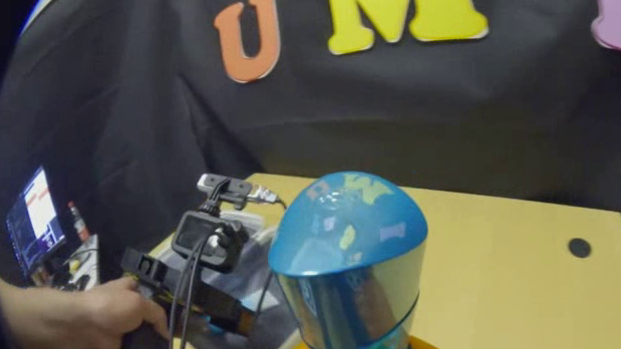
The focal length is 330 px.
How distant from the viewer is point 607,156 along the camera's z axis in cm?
46.2

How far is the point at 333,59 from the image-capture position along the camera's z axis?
77.2 cm

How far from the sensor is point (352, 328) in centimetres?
6.9

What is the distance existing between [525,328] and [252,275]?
1.481 feet

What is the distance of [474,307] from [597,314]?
0.648 ft

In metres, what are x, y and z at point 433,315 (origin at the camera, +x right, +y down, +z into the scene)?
(0.175, 0.225, 0.408)

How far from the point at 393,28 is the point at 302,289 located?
2.361 ft

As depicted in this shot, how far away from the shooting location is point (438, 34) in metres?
0.584

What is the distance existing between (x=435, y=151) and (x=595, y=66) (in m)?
0.423

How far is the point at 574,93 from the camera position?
1.517 feet

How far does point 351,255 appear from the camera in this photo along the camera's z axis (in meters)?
0.062

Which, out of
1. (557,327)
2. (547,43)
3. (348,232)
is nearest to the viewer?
(348,232)

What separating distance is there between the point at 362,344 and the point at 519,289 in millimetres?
464

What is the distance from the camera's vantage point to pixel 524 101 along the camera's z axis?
0.536m

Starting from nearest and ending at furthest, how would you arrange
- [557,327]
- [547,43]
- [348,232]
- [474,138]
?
1. [348,232]
2. [557,327]
3. [547,43]
4. [474,138]

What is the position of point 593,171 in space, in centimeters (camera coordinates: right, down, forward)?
(56.7, -3.7, 49.4)

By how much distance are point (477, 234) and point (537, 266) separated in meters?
0.143

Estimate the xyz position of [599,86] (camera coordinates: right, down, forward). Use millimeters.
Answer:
(517, -223, 423)

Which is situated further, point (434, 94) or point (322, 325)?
point (434, 94)

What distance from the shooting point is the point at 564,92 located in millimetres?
475

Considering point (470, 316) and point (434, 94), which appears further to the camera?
point (434, 94)

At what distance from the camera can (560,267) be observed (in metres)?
0.403

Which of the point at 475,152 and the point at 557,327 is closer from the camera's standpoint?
the point at 557,327
